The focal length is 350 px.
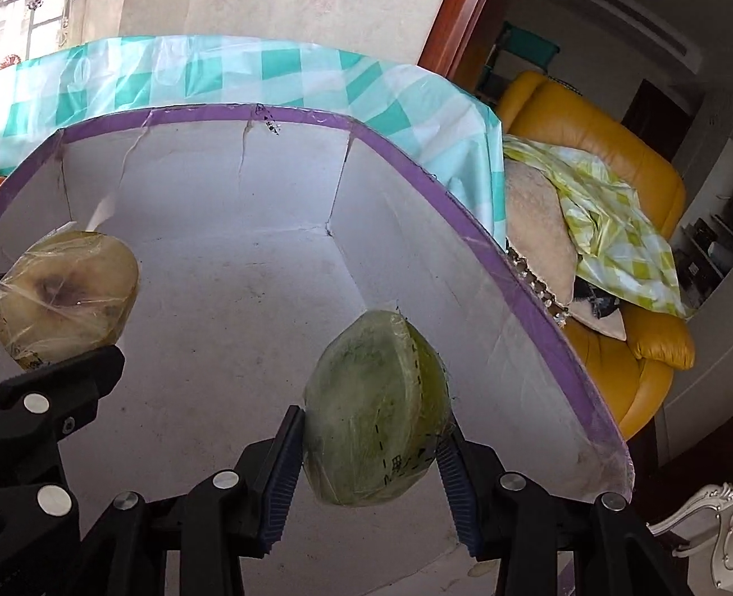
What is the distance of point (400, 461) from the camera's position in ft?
0.25

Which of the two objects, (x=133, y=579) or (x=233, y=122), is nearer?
(x=133, y=579)

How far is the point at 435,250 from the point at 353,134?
5.07 inches

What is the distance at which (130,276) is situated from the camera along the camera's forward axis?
0.10 meters

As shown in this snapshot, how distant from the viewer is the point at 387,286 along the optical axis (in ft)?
0.81

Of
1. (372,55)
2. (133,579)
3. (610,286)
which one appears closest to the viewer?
(133,579)

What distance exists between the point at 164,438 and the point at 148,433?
11 millimetres

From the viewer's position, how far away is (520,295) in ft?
0.48

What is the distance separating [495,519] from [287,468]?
57 millimetres

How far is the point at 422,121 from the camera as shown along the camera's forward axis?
272 mm

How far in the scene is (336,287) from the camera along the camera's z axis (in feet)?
0.91

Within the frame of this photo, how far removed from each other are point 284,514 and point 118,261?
10.0 centimetres

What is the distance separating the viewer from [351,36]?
1.909ft

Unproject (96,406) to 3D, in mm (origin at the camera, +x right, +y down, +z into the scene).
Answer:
(-78, 29, 73)

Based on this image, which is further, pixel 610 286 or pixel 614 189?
pixel 614 189

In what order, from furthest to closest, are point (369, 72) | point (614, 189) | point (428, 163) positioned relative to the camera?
point (614, 189) > point (369, 72) > point (428, 163)

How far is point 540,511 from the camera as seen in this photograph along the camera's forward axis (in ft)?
0.19

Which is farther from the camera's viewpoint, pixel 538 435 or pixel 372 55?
pixel 372 55

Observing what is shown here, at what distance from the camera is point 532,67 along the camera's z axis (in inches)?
109.73

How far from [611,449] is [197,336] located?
0.24 meters

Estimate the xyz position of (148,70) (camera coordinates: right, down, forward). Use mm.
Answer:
(-312, -339, 344)

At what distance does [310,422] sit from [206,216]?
0.752 feet

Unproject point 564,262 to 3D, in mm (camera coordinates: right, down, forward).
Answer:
(444, -88, 688)
